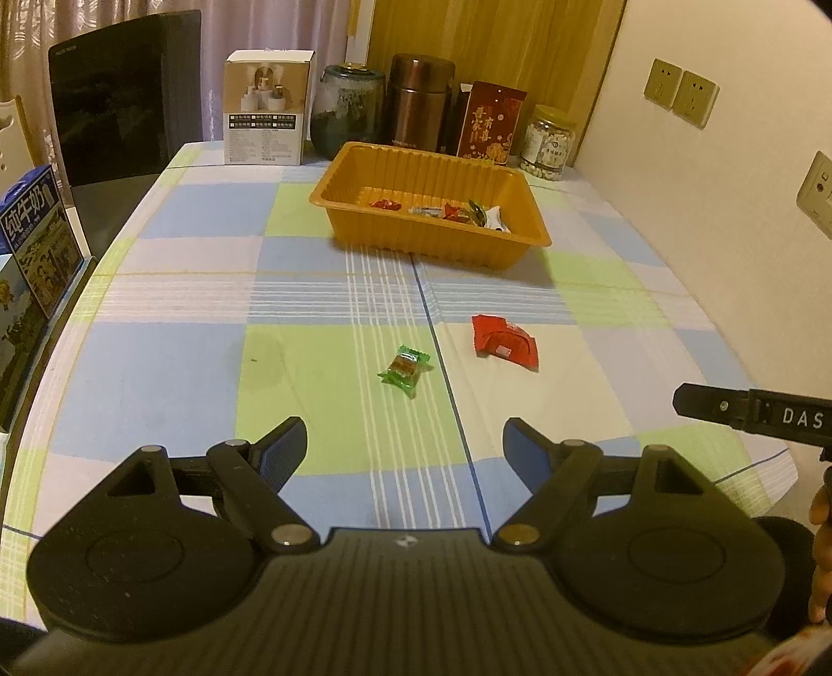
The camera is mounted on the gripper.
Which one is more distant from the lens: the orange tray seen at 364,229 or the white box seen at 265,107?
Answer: the white box
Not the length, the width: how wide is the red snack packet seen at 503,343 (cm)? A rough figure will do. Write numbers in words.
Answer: three centimetres
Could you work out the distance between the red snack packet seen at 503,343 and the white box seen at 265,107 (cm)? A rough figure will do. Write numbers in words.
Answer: fifty centimetres
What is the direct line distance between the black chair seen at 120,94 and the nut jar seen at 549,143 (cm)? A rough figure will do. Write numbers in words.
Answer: ninety-one centimetres
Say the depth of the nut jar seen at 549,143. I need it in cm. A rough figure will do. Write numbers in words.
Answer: sixty-seven centimetres
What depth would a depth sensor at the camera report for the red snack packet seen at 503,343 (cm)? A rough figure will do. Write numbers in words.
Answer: thirty-six centimetres
